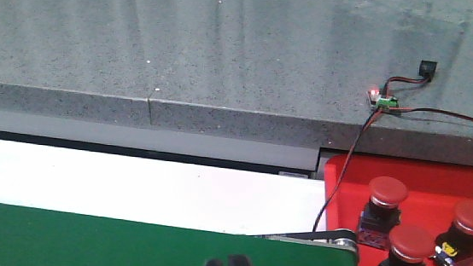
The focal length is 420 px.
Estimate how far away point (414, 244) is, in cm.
36.2
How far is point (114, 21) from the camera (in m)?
0.726
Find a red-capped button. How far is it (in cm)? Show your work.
Location: (389, 190)
Edge pixels: (370, 190), (407, 190)
Size in pixels = 407 - 370 = 37 px
Physical size ≈ 3.7 cm
Distance from the camera = focal length × physical size / size in pixels = 420 × 3.7 / 37 = 42.0 cm
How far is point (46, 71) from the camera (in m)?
0.568
